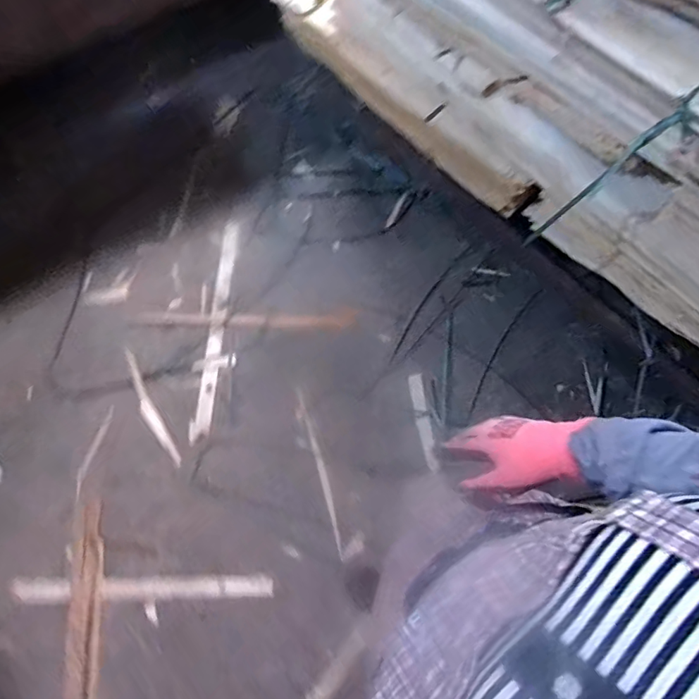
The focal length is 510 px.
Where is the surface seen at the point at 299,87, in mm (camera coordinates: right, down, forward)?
(-147, -779, 1513)

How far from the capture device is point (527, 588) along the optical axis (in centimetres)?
30.2

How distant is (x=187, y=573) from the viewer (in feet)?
4.060

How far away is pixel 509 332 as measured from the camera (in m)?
1.382

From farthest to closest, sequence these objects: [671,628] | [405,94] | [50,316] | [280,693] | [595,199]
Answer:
1. [50,316]
2. [280,693]
3. [405,94]
4. [595,199]
5. [671,628]

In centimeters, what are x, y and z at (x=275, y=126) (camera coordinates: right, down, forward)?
(-22.0, -66.6, 152.2)

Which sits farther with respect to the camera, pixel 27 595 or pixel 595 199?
pixel 27 595

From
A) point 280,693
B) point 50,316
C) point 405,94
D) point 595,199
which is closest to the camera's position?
point 595,199

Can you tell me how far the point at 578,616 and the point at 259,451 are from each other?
3.668 ft

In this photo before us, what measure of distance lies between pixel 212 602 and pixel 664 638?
1203 mm

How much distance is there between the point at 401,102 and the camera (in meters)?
1.058

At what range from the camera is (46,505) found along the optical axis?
127.5 centimetres

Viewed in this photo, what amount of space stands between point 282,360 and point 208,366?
19.9cm

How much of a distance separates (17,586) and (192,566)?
38.2cm

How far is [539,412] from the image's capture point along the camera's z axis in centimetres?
137.4

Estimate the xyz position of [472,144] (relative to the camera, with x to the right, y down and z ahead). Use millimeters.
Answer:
(243, -406, 1008)

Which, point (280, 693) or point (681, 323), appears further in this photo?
point (280, 693)

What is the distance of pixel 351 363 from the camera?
1.371 m

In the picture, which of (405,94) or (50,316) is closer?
(405,94)

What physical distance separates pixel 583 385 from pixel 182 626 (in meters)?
1.163

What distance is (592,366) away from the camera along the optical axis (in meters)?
1.325

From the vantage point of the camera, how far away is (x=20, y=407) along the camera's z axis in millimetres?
1315

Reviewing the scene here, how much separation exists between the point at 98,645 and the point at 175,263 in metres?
0.963
